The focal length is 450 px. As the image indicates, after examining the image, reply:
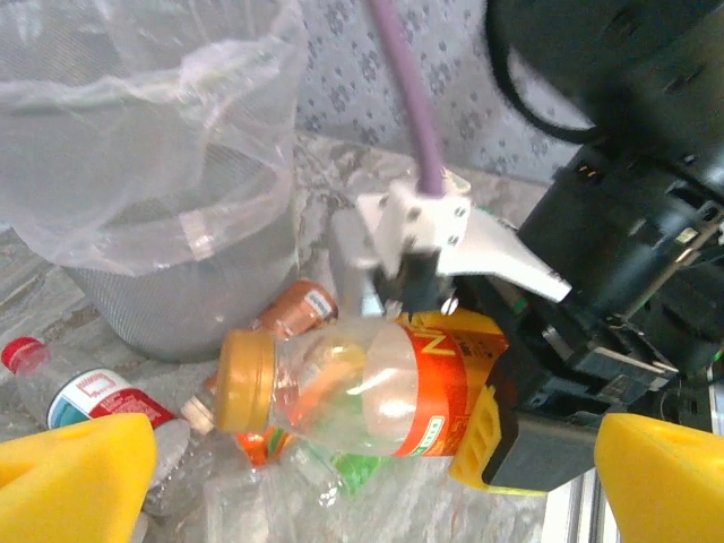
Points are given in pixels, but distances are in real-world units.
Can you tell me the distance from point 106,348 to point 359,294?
1.340 feet

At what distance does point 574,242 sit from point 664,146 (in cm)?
4.4

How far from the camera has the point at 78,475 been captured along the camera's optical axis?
0.236ft

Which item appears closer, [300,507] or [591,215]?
[591,215]

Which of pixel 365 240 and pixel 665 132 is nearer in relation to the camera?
pixel 665 132

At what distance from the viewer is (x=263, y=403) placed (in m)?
0.163

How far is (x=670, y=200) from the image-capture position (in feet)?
0.467

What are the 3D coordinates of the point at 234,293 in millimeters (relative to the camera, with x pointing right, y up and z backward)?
(-117, -19, -391)

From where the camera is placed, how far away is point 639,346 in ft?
0.538

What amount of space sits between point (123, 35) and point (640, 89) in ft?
1.531

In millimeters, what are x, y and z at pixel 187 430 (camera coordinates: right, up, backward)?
(-145, -128, -356)

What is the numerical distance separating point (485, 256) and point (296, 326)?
0.284 meters

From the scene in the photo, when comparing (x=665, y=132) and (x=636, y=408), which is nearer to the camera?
(x=665, y=132)

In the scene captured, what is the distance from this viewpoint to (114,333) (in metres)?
0.464

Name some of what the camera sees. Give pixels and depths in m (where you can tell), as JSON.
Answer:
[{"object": "clear bag", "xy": [170, 136]}, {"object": "red-capped bottle", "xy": [85, 398], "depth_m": 0.344}]

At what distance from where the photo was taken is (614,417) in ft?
0.285

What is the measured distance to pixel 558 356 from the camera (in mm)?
155

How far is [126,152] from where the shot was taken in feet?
0.792
